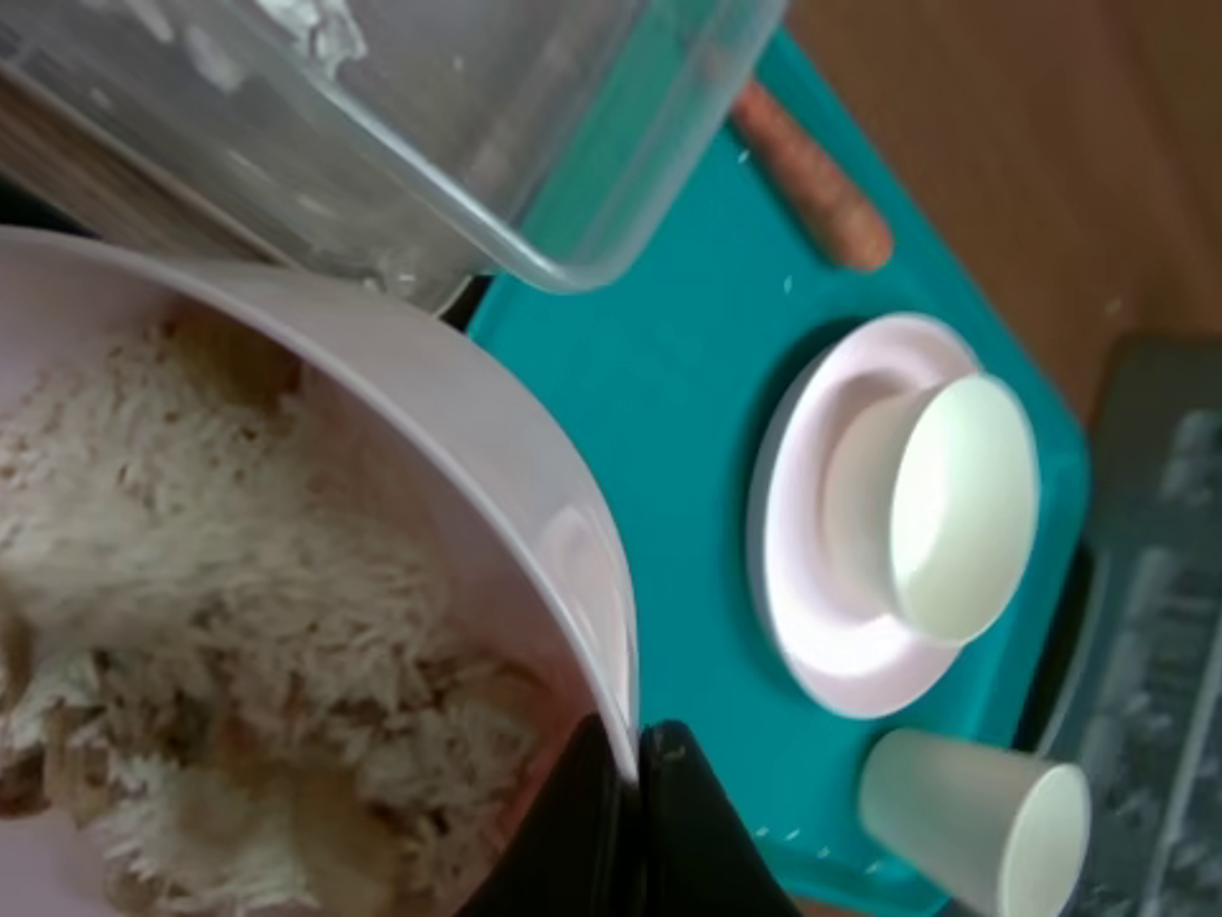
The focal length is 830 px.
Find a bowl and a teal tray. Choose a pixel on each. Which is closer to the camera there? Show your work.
Bowl: pixel (940, 551), depth ≈ 41.1 cm
Teal tray: pixel (663, 357), depth ≈ 31.8 cm
Comparison: 31.8 < 41.1
Closer to the camera: teal tray
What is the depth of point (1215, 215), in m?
0.628
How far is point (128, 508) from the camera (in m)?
0.127
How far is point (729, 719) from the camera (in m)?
0.358
